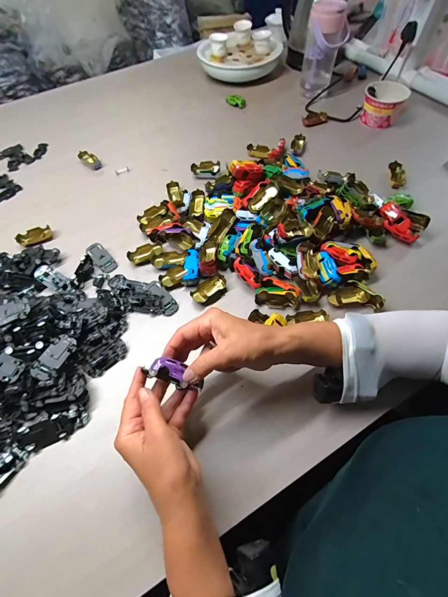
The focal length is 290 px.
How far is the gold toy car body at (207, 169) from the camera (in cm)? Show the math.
Endpoints: (190, 170), (220, 167)
Real span ≈ 6.8 cm
Span in pixels = √((220 - 190)² + (170 - 167)²) = 30 px
Depth = focal length × real span / span in pixels = 290 × 6.8 / 30 = 65.7 cm
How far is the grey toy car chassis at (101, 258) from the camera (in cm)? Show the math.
Endpoints: (89, 246), (113, 271)
Real span ≈ 6.4 cm
Span in pixels = √((113 - 89)² + (271 - 246)²) = 35 px
Depth = focal length × real span / span in pixels = 290 × 6.4 / 35 = 53.0 cm
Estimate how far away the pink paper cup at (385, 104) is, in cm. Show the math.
Endpoints: (364, 94), (410, 94)
Real span ≈ 10.6 cm
Span in pixels = 410 - 364 = 46 px
Depth = focal length × real span / span in pixels = 290 × 10.6 / 46 = 66.8 cm
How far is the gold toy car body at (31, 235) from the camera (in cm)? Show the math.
Endpoints: (16, 242), (52, 231)
Real span ≈ 7.5 cm
Span in pixels = √((52 - 16)² + (242 - 231)²) = 38 px
Depth = focal length × real span / span in pixels = 290 × 7.5 / 38 = 57.2 cm
